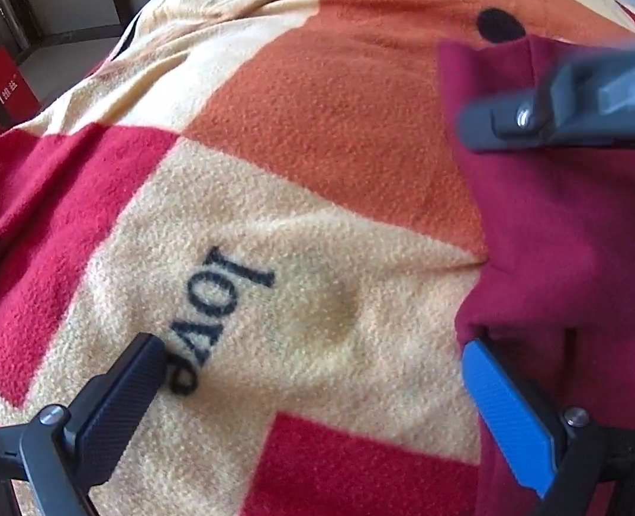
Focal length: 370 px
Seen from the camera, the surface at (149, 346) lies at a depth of 9.9 cm.
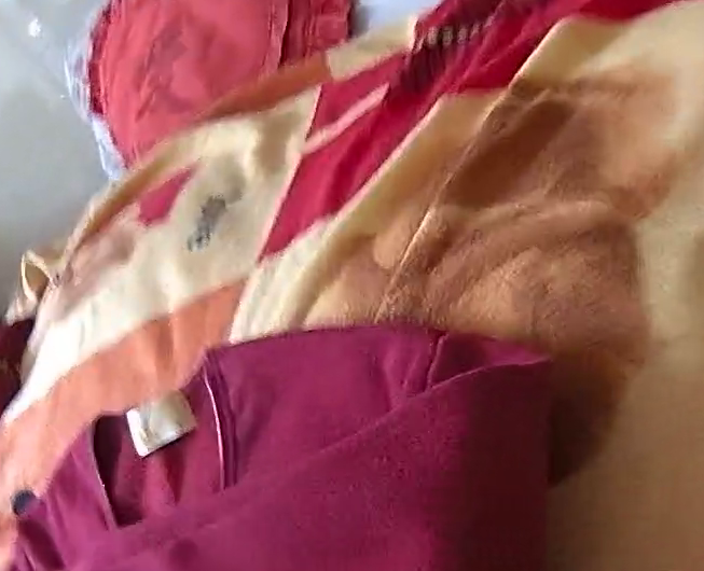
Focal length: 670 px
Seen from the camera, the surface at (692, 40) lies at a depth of 23.3 cm.
